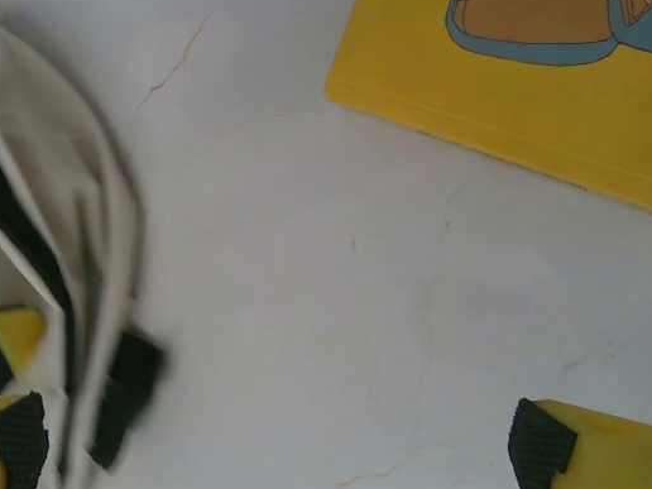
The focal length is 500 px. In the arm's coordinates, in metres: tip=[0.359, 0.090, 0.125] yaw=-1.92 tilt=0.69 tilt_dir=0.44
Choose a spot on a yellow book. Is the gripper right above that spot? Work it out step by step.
Yellow book: at (531, 54)
Spot straight below the gripper: (423, 335)
Error right in the picture ≈ 0.038 m
Error up in the picture ≈ 0.095 m
Picture right, in the arm's axes = (cos(yaw), sin(yaw)) = (cos(-1.92), sin(-1.92)) = (-0.342, -0.940)
Picture up, in the arm's axes = (-sin(yaw), cos(yaw)) = (0.940, -0.342)
Move = error right · picture right + error up · picture up = 0.038 · (-0.342, -0.940) + 0.095 · (0.940, -0.342) = (0.076, -0.068) m
Target = tip + move = (0.359, 0.090) + (0.076, -0.068) = (0.435, 0.022) m
Length of the move = √(0.076² + (-0.068)²) = 0.102 m
Lined up (within 0.02 m)? 0.102 ≥ 0.02, so no
